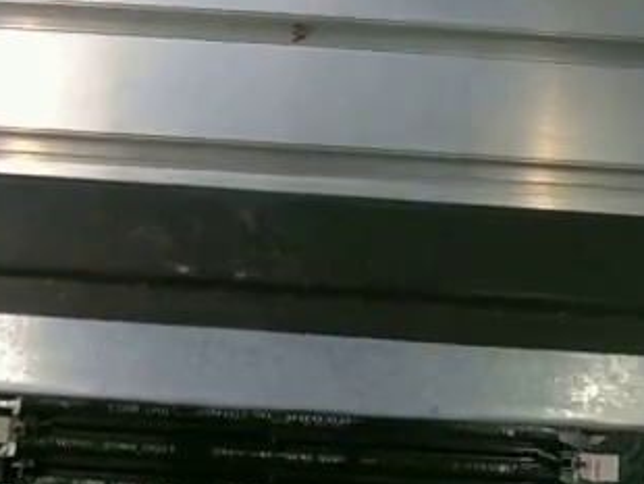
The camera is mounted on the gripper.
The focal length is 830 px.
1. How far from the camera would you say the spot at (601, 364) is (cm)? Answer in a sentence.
From the viewpoint of this photo, the spot at (601, 364) is 7.4 centimeters away.
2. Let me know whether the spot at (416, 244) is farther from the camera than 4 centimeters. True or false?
true
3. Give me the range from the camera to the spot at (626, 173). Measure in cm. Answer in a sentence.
Relative to the camera, the spot at (626, 173) sits at a depth of 25.8 centimeters.
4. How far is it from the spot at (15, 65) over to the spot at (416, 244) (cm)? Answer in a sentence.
The distance separating the spot at (15, 65) and the spot at (416, 244) is roughly 20.2 centimeters.
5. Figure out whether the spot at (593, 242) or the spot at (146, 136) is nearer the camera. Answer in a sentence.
Weighing the spot at (146, 136) against the spot at (593, 242) for camera distance, the nearer is the spot at (593, 242).
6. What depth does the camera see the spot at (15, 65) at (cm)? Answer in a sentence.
The scene depth at the spot at (15, 65) is 23.9 centimeters.
